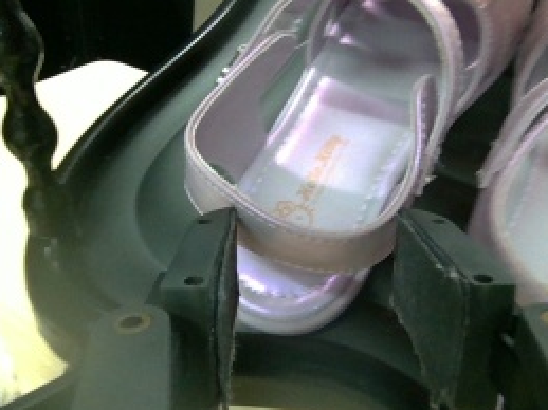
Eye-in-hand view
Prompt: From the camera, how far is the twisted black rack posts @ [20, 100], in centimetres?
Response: 13.2 cm

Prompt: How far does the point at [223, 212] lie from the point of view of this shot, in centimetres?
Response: 9.3 cm

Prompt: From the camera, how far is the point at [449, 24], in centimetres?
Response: 10.9 cm

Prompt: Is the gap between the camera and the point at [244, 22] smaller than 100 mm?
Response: no

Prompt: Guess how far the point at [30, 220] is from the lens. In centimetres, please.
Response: 15.8 cm

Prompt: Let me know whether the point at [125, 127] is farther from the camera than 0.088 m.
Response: yes

